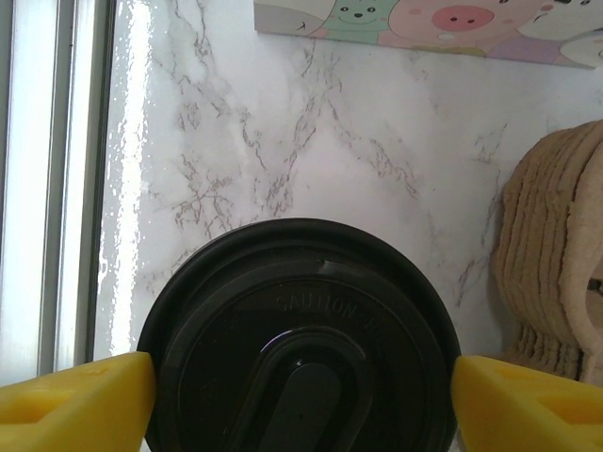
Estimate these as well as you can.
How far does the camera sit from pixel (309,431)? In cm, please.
8.7 centimetres
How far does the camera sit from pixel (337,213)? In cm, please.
21.3 centimetres
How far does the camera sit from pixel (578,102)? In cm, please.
22.8 centimetres
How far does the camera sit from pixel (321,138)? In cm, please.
21.0 centimetres
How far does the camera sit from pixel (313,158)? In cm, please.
21.0 centimetres
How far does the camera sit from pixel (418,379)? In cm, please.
9.3 centimetres
